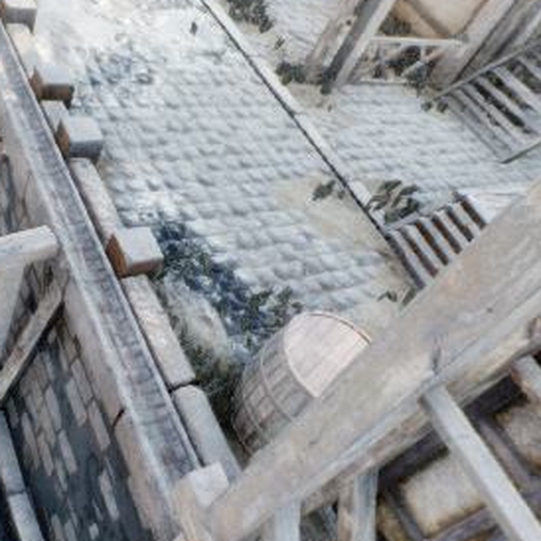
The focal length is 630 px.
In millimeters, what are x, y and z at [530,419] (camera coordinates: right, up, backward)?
(1211, -701, -3381)

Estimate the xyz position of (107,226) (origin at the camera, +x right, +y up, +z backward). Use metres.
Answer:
(-1.71, 0.47, -6.33)

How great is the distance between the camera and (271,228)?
7.69m

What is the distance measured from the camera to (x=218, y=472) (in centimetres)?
423

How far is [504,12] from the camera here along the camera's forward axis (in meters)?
11.3

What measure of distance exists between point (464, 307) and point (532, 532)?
0.83 meters

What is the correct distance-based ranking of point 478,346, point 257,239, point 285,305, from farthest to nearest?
point 257,239, point 285,305, point 478,346

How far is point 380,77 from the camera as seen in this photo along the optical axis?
11617 millimetres

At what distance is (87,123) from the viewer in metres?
6.83

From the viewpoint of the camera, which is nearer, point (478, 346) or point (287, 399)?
point (478, 346)

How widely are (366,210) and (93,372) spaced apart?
14.5 feet

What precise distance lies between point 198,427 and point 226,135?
4445 millimetres

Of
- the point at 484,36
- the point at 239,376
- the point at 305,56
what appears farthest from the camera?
the point at 484,36

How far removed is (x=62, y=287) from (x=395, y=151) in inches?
236

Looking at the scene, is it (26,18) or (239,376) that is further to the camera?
(26,18)

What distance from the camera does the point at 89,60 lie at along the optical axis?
830 centimetres

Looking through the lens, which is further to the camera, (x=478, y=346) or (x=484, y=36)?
(x=484, y=36)

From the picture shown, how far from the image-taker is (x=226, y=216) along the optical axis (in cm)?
747

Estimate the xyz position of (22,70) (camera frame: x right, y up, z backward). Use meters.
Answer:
(-3.15, 2.55, -7.43)

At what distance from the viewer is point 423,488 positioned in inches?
156

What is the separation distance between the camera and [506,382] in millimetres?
3396

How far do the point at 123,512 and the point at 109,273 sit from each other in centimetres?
222

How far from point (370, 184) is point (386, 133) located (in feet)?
5.16
